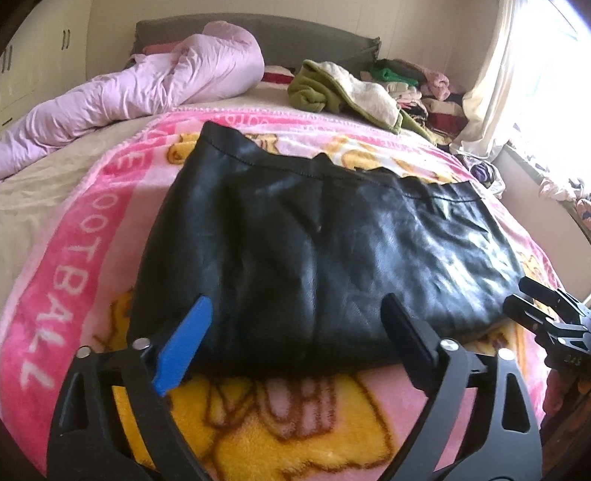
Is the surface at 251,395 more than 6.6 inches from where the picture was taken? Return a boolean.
false
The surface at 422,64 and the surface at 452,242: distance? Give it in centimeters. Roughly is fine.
263 centimeters
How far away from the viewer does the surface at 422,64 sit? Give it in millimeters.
1637 millimeters
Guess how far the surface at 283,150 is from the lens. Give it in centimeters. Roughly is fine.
39 centimeters
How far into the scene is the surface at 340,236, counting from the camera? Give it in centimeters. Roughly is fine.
19 centimeters
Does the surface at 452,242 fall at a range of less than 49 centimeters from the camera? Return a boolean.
true
